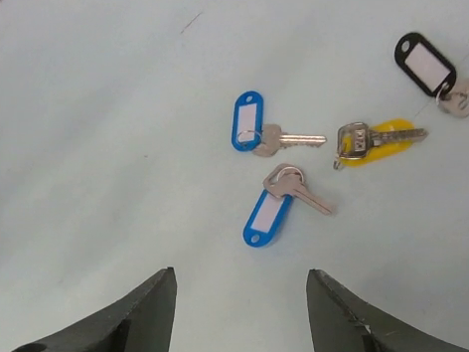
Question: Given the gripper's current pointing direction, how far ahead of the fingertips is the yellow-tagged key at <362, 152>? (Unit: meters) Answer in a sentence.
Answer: For the fingertips to be even with the yellow-tagged key at <362, 152>, the arm must advance 0.114 m.

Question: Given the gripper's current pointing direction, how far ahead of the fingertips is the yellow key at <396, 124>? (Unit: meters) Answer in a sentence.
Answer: For the fingertips to be even with the yellow key at <396, 124>, the arm must advance 0.127 m.

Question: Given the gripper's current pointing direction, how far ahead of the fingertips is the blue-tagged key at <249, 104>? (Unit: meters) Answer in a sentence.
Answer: For the fingertips to be even with the blue-tagged key at <249, 104>, the arm must advance 0.174 m.

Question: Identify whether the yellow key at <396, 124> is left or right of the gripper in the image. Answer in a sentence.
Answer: In this image, the yellow key at <396, 124> sits on the gripper's right.

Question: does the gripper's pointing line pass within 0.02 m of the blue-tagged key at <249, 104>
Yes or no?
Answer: No.

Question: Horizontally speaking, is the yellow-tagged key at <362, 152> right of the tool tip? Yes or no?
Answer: Yes.

